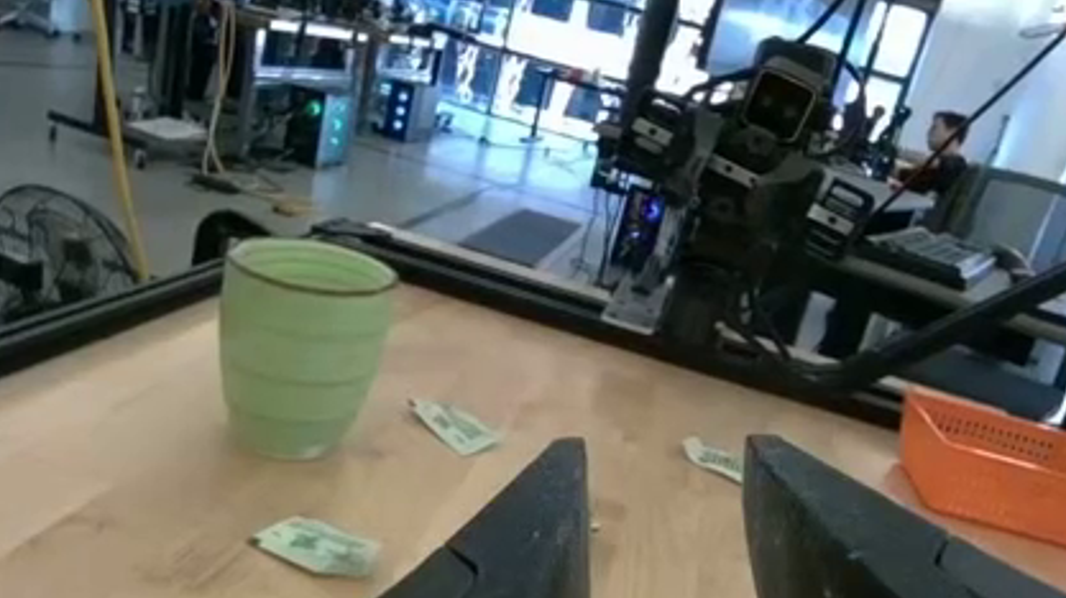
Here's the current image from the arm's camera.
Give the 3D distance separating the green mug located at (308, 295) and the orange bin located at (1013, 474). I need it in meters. 0.485 m
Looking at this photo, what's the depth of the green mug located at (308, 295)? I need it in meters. 0.403 m
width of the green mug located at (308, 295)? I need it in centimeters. 7.9 cm
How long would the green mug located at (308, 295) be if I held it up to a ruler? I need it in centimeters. 12.3 cm
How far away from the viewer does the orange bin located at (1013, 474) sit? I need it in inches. 22.7 in
